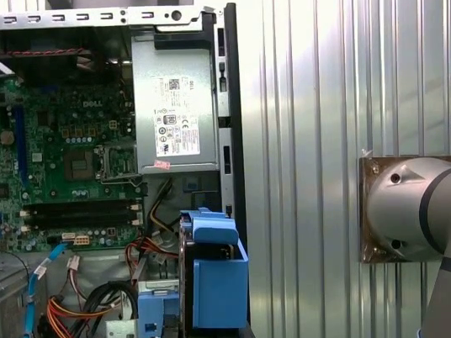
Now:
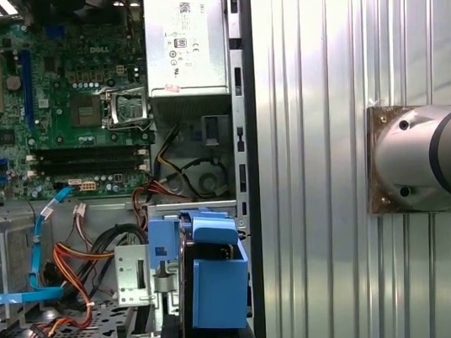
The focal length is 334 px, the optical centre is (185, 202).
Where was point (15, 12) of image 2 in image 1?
[9, 72]
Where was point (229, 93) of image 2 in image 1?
[218, 169]
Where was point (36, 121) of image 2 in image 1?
[30, 176]
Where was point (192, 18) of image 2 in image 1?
[181, 95]
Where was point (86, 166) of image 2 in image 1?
[79, 219]
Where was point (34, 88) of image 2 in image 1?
[28, 142]
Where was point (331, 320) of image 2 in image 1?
out of view
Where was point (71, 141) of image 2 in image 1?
[64, 195]
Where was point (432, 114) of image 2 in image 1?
[423, 172]
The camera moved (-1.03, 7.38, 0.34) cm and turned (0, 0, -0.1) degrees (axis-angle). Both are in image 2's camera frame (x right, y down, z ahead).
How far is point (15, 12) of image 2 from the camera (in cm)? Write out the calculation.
Match in image 1: (9, 72)
Lens distortion: small
With the camera's turn undone = (9, 72) rotated by (0, 0, 0.1) degrees = (9, 72)
Shift in y = 72 - 12 = 60 px
Pixels from centre = 72 - 202 = -130 px
Depth = (focal length * move down - pixels from centre * move ahead) / shift = (334 * 7.38 - (-130) * 0.34) / 60 = (2464.92 - (-44.2)) / 60 = 2509.12 / 60 = 41.8 cm
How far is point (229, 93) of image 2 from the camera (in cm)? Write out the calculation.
Match in image 1: (218, 169)
Lens distortion: small
With the camera's turn undone = (218, 169) rotated by (0, 0, 0.1) degrees = (218, 169)
Shift in y = 169 - 93 = 76 px
Pixels from centre = 169 - 202 = -33 px
Depth = (focal length * move down - pixels from centre * move ahead) / shift = (334 * 7.38 - (-33) * 0.34) / 76 = (2464.92 - (-11.22)) / 76 = 2476.14 / 76 = 32.6 cm
